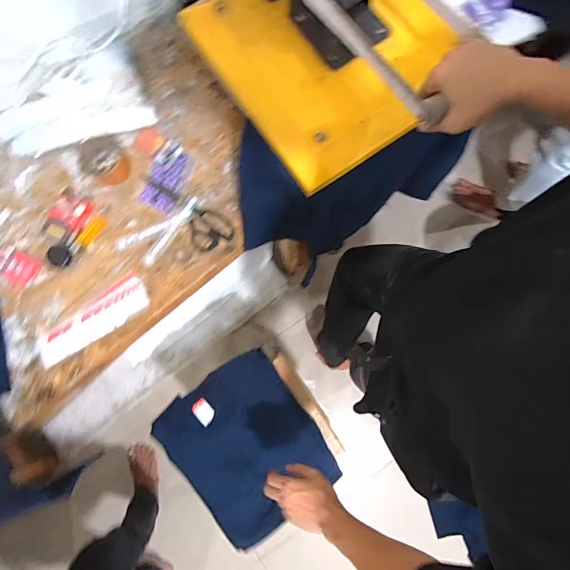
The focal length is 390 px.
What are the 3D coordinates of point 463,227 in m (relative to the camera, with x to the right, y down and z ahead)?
(0.667, -0.213, 1.438)

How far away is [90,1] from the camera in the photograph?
0.735 metres

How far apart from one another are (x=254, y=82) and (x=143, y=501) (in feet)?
4.216

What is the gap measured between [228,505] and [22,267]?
25.24 inches

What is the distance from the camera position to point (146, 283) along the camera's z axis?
0.732 m

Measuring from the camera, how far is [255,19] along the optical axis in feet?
1.958

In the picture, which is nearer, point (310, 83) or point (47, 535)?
point (310, 83)

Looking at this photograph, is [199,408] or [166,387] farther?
[166,387]

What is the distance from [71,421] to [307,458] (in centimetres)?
86.4

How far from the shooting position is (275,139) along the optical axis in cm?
59.1

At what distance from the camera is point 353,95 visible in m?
0.588

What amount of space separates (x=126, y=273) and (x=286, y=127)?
0.404m

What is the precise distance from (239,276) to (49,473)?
0.860 metres

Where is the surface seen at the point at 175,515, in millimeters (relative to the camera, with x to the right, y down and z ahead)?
(-375, 791, 1325)

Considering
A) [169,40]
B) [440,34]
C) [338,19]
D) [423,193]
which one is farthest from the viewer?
[423,193]

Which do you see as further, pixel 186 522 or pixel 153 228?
pixel 186 522

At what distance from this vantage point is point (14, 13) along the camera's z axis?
680mm

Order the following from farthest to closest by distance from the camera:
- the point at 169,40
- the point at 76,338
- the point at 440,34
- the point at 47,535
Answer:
the point at 47,535 → the point at 169,40 → the point at 76,338 → the point at 440,34

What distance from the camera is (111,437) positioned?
135.5 centimetres

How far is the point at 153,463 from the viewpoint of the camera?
4.464ft

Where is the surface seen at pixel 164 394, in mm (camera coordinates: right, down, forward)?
(-437, 397, 1395)

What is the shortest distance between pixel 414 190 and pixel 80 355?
88.2cm

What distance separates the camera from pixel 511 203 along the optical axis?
1.329 metres
